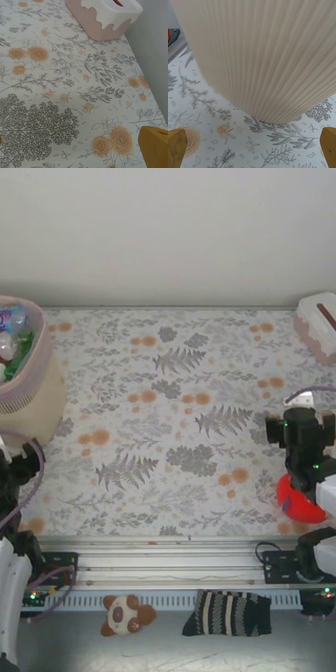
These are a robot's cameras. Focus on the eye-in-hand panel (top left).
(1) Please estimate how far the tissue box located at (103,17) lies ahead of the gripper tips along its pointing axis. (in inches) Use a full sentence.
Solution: Along the gripper's pointing direction, the tissue box located at (103,17) lies ahead of the fingertips by 10.2 in.
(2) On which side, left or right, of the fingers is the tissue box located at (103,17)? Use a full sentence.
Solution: The side of the gripper that the tissue box located at (103,17) is on is the right.
